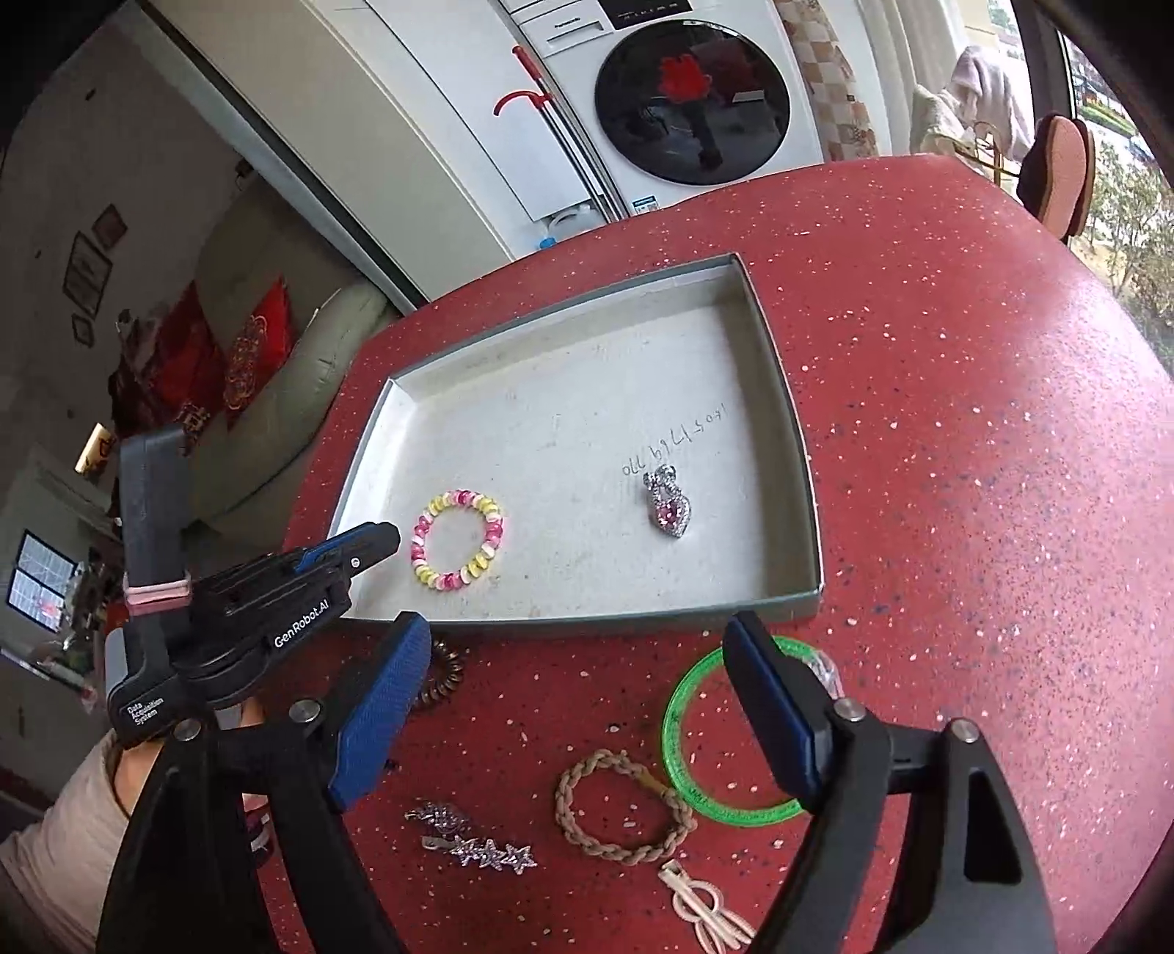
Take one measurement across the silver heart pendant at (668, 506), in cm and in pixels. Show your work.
Real size ≈ 3.5 cm
Endpoints: (661, 465), (674, 538)
Apparent size = √((674 - 661)² + (538 - 465)²) = 74 px
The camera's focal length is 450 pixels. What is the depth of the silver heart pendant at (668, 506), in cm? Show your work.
Distance = focal length · real size / apparent size = 450 · 3.5 / 74 = 21.3 cm
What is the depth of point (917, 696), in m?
0.12
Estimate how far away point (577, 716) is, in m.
0.19
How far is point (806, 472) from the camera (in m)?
0.16
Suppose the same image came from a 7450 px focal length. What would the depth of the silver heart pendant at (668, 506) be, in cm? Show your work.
Distance = focal length · real size / apparent size = 7450 · 3.5 / 74 = 352.4 cm
